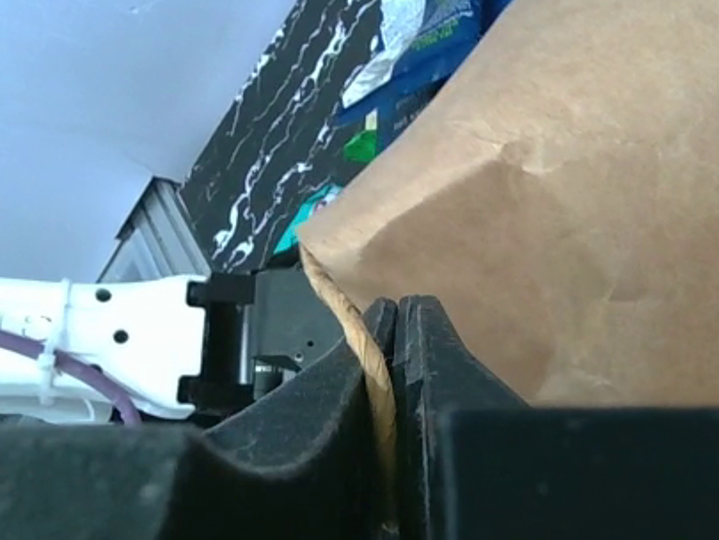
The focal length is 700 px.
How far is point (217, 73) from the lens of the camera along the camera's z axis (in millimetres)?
786

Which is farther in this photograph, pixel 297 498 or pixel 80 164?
pixel 80 164

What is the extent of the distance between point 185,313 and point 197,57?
19.81 inches

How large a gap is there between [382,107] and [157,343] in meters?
0.226

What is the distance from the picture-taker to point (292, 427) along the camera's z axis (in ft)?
0.267

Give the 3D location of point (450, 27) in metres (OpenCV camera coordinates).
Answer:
(0.055, -0.146, 0.410)

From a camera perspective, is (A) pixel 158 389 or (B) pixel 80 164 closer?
(A) pixel 158 389

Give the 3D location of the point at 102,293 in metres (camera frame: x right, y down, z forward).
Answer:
(-0.116, 0.010, 0.333)

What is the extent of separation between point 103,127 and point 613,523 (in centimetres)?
81.3

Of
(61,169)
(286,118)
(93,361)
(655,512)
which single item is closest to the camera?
(655,512)

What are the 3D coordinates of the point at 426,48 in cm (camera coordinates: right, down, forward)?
(4.2, -13.6, 42.1)

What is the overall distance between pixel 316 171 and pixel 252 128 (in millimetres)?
129

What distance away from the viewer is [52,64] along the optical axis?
70.7 cm

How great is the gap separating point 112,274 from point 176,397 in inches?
23.65

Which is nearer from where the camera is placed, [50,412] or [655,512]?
[655,512]

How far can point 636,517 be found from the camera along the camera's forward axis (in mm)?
31

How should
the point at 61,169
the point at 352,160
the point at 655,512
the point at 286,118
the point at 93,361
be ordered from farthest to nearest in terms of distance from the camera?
the point at 61,169, the point at 286,118, the point at 352,160, the point at 93,361, the point at 655,512

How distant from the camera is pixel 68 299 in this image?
32.6 cm

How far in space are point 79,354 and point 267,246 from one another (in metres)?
0.366

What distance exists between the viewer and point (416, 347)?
4.33 inches

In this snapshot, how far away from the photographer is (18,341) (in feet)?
1.035

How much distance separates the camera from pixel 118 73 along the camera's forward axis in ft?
2.432

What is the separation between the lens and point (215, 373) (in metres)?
0.334
